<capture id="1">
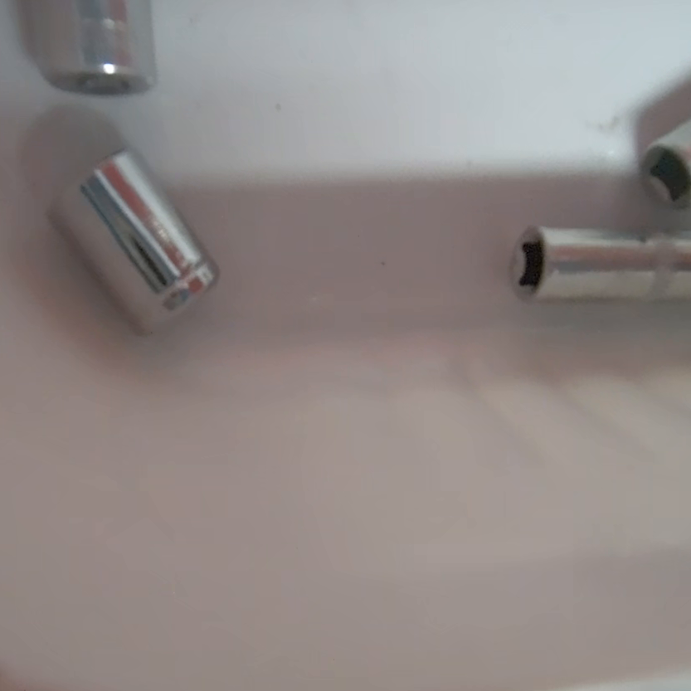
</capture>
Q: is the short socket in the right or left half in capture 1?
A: left
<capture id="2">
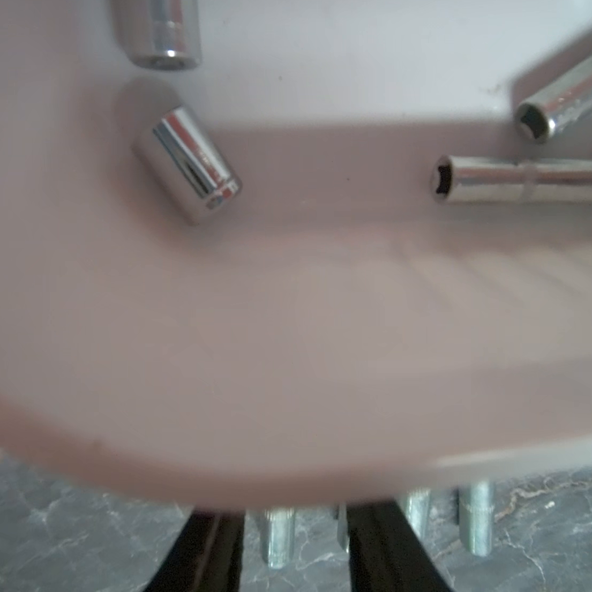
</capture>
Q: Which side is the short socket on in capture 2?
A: left
